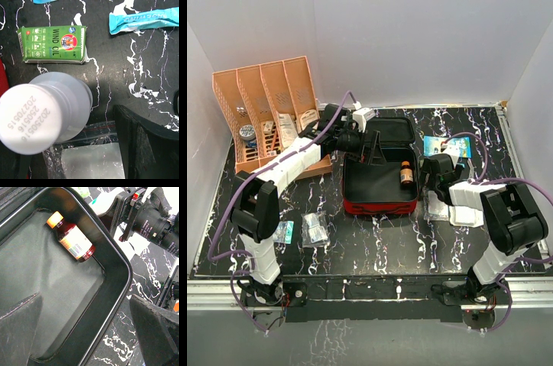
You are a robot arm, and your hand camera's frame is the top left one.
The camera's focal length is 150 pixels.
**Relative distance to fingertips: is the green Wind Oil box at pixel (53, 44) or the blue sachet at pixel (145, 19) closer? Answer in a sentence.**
Between the green Wind Oil box at pixel (53, 44) and the blue sachet at pixel (145, 19), my fingertips are closest to the green Wind Oil box.

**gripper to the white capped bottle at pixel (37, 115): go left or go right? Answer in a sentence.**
Horizontally, the white capped bottle at pixel (37, 115) is offset from the gripper to the left.

